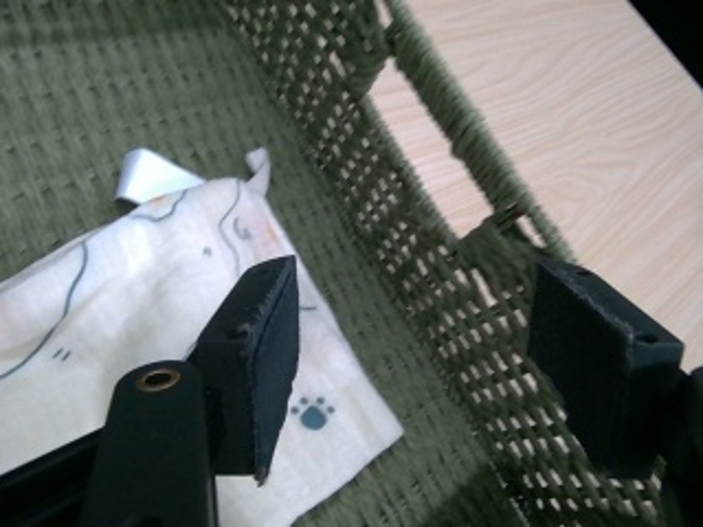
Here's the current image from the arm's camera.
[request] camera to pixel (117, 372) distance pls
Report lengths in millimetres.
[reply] About 194 millimetres
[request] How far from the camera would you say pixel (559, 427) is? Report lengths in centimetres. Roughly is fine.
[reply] About 20 centimetres
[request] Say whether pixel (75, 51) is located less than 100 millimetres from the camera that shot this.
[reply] No
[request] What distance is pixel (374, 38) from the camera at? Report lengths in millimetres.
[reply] About 199 millimetres
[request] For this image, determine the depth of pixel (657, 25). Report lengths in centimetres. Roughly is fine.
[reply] About 60 centimetres
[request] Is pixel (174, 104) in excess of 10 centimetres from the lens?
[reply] Yes
